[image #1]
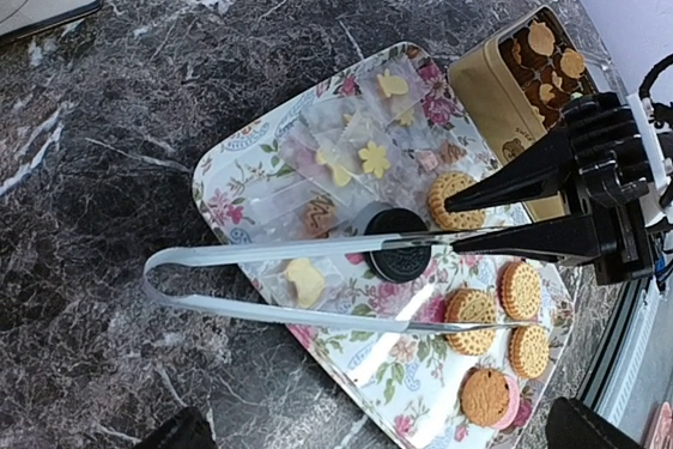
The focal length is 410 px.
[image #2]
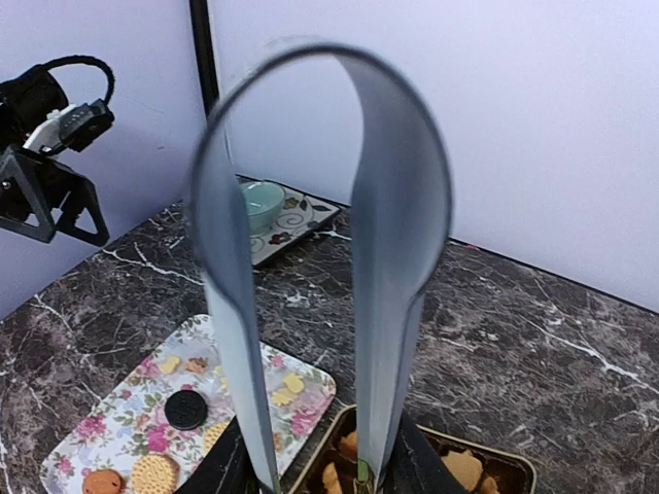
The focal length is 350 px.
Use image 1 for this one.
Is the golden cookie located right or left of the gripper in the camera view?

right

